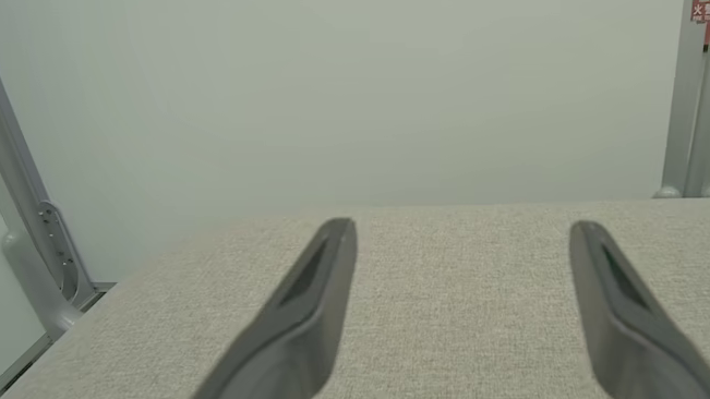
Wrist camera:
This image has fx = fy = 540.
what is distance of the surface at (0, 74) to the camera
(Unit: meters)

0.849

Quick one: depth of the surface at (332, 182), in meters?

0.814

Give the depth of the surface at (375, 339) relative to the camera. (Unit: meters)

0.313

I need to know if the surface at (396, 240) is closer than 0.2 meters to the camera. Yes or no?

No

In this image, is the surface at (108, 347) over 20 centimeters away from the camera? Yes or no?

Yes

